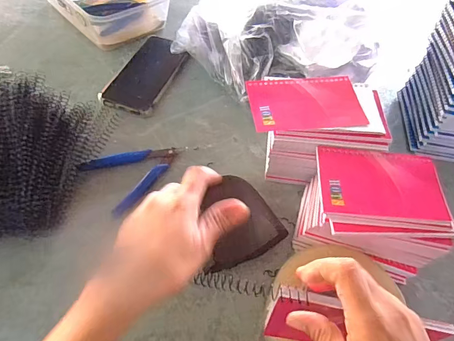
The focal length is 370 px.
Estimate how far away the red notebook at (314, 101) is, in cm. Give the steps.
Edges: (250, 107), (359, 102)
Real size across the line of sight ≈ 12.6 cm
Size in the image = sqrt((359 - 250)^2 + (107 - 102)^2) = 109 px
Distance = focal length * real size / size in the image = 370 * 12.6 / 109 = 42.8 cm
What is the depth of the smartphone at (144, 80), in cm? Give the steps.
Edges: (171, 40), (117, 108)
Real size across the line of sight ≈ 13.6 cm
Size in the image = sqrt((171 - 117)^2 + (108 - 40)^2) = 87 px
Distance = focal length * real size / size in the image = 370 * 13.6 / 87 = 57.8 cm
